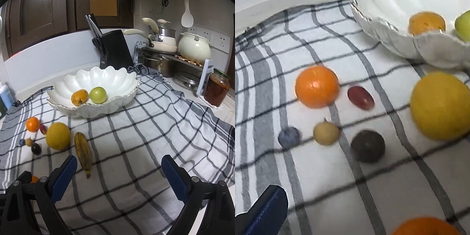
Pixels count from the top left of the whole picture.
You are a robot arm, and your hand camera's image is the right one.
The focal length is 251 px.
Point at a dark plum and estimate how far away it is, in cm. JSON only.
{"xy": [367, 146], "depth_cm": 19.6}
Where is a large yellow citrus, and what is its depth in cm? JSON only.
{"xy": [442, 105], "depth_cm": 19.0}
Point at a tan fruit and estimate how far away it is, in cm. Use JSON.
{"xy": [324, 132], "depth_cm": 21.1}
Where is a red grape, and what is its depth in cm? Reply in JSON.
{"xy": [360, 97], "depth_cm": 24.5}
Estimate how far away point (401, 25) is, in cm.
37.3
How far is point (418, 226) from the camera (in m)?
0.13
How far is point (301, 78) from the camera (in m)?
0.24
